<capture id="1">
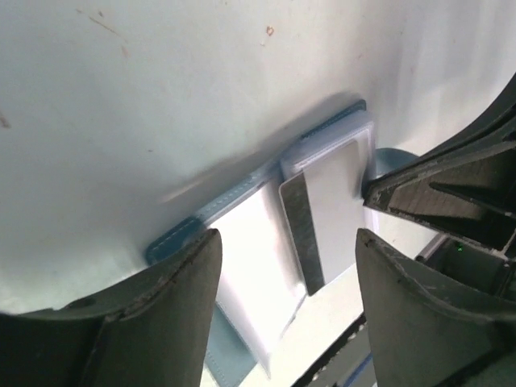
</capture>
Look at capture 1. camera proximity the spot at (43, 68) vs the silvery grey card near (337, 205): spot at (43, 68)
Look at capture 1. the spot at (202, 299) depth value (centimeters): 12
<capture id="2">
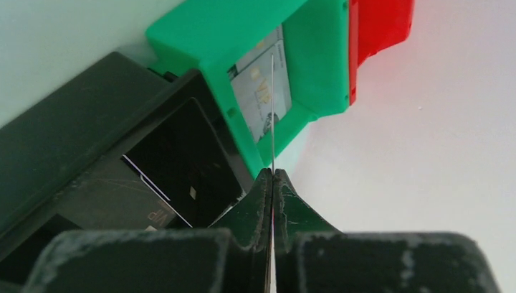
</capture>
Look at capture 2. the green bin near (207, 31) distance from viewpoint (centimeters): 17
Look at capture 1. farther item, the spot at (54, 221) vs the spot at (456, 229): spot at (456, 229)
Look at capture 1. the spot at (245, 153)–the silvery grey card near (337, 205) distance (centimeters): 6
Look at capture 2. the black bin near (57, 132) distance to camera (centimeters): 15
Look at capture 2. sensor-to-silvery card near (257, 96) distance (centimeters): 27
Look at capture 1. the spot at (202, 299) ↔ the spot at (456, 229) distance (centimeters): 15
